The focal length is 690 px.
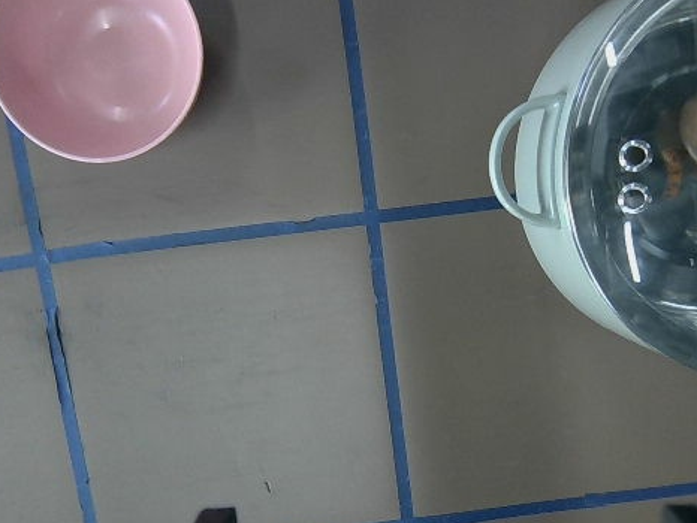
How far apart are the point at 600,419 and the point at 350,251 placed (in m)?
0.23

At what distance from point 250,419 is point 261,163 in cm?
19.0

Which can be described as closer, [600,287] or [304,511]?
[600,287]

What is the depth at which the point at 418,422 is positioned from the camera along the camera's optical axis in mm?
518

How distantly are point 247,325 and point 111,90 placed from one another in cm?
18.9

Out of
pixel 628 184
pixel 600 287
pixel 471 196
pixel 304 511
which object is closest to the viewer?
pixel 600 287

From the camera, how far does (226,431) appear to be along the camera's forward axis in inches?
20.68

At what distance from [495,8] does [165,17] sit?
0.736 feet

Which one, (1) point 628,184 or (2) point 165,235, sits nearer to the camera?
(1) point 628,184

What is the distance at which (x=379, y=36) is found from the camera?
1.592 feet

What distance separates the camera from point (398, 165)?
0.50m

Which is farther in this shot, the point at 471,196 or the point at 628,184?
the point at 471,196

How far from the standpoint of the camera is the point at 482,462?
520 mm

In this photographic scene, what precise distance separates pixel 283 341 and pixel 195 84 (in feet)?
0.63

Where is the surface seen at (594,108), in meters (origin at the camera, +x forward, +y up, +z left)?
(0.363, 0.082, -0.131)

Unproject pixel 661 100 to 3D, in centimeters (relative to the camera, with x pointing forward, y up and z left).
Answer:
(43.2, 10.3, -20.1)

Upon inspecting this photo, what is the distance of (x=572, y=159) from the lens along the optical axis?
0.36 m

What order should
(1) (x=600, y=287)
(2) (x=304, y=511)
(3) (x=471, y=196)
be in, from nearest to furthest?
(1) (x=600, y=287) → (3) (x=471, y=196) → (2) (x=304, y=511)

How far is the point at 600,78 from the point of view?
1.172 feet

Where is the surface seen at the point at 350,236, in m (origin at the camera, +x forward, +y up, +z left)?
(0.503, 0.018, -0.002)

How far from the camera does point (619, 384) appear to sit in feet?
1.67

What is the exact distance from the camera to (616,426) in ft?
1.68

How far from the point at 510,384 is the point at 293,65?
0.28m
